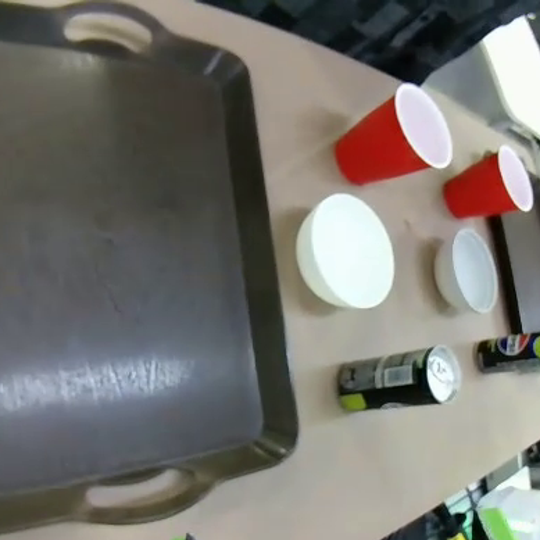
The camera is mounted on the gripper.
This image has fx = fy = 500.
Question: What width must the gripper clear to close on the can at pixel column 422, row 375 in mm?
Answer: 48

Question: What's the distance to the tray at pixel column 106, row 340 from the camera position in mm?
Answer: 350

Question: Which has more distance from the camera: the red cup at pixel column 404, row 138 or the white bowl at pixel column 467, row 274?
Answer: white bowl

